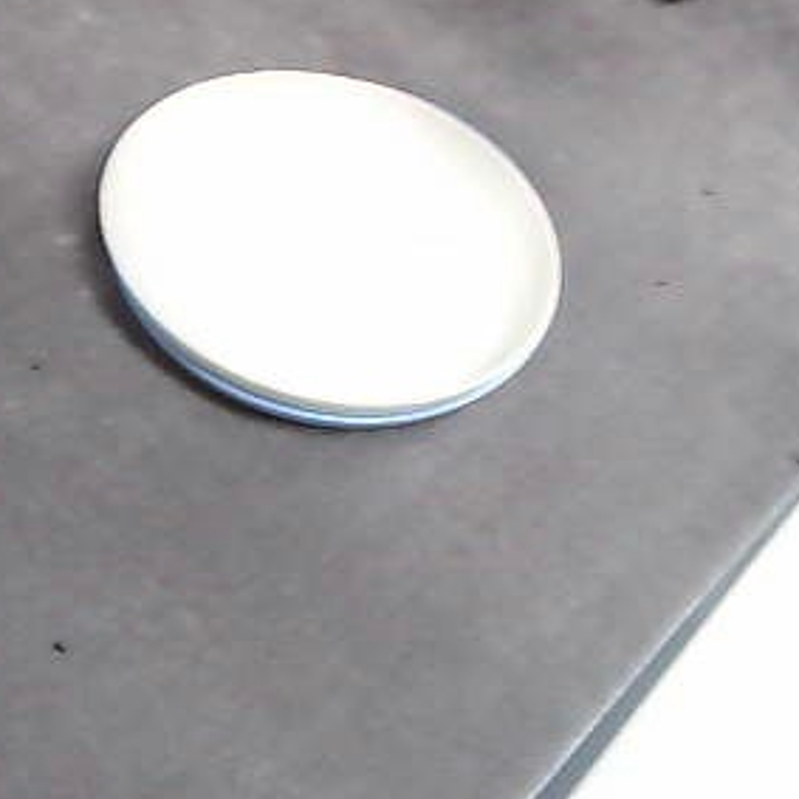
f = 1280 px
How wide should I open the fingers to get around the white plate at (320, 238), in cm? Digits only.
20.2
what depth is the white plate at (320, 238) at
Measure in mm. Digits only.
579
